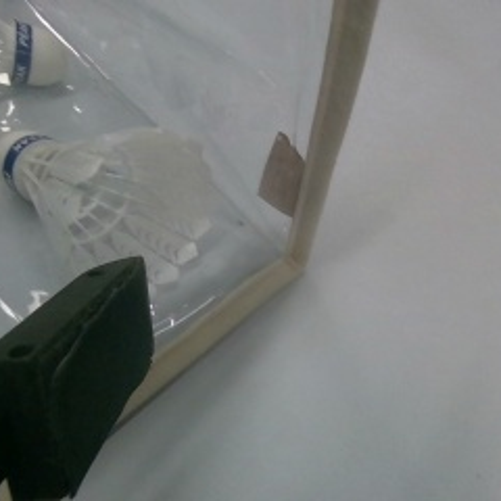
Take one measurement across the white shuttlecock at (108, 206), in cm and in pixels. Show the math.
Real span: about 6.4 cm
Opposite edges: (34, 206), (207, 206)
Span in the image = 207 - 34 = 173 px
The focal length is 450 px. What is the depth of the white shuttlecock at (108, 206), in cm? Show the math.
Distance = focal length * real span / span in the image = 450 * 6.4 / 173 = 16.6 cm
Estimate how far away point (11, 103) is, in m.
0.202
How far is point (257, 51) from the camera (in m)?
0.288
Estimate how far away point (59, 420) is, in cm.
6.1
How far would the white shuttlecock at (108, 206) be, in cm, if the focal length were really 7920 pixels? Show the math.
Distance = focal length * real span / span in the image = 7920 * 6.4 / 173 = 293.0 cm
